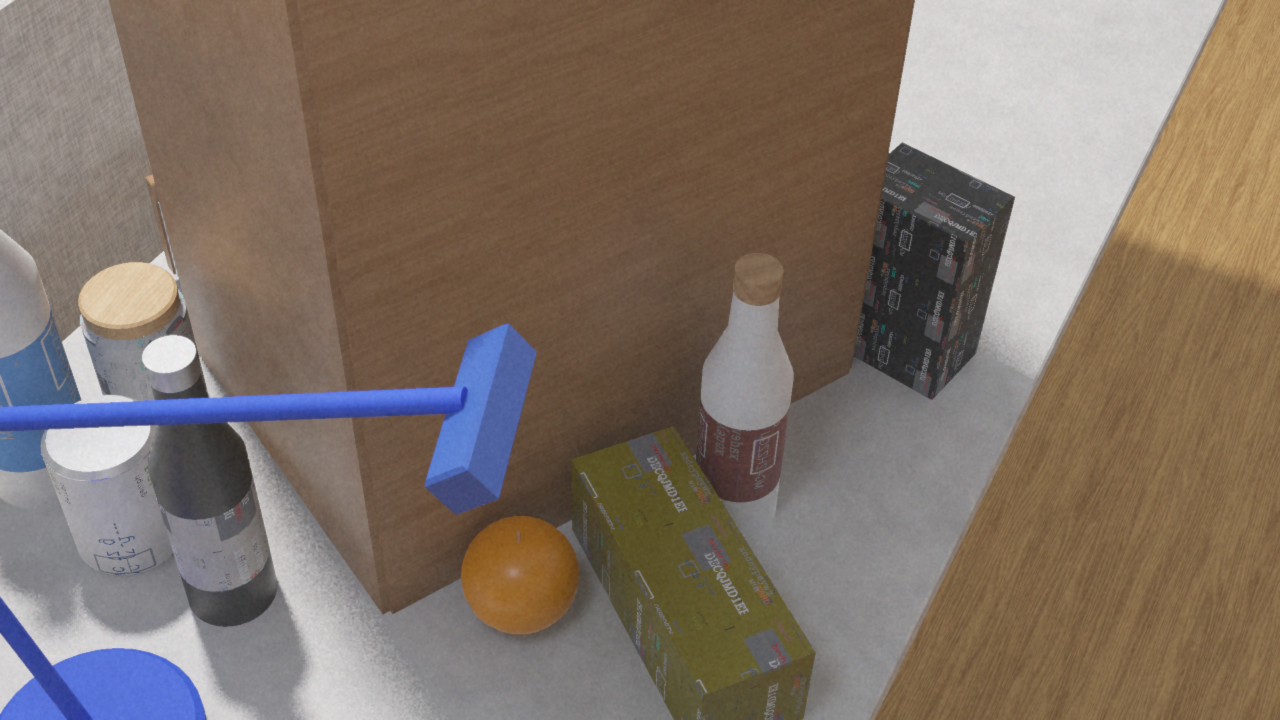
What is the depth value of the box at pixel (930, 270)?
The camera is separated from the box at pixel (930, 270) by 45 in.

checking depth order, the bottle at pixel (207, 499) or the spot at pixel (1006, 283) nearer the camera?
Between the bottle at pixel (207, 499) and the spot at pixel (1006, 283), the one closer to the camera is the bottle at pixel (207, 499).

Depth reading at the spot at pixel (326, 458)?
The spot at pixel (326, 458) lies at roughly 41 in from the camera.

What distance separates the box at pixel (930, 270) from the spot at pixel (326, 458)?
The box at pixel (930, 270) and the spot at pixel (326, 458) sit about 18 in from each other.

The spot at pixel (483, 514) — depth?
In this image, the depth of the spot at pixel (483, 514) is roughly 42 in.

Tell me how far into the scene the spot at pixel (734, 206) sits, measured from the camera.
The camera sees the spot at pixel (734, 206) at a depth of 40 in.

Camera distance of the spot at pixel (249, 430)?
Seen from the camera, the spot at pixel (249, 430) lies at a depth of 47 in.

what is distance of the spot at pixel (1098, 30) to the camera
From the viewpoint of this photo, the spot at pixel (1098, 30) is 62 in away.

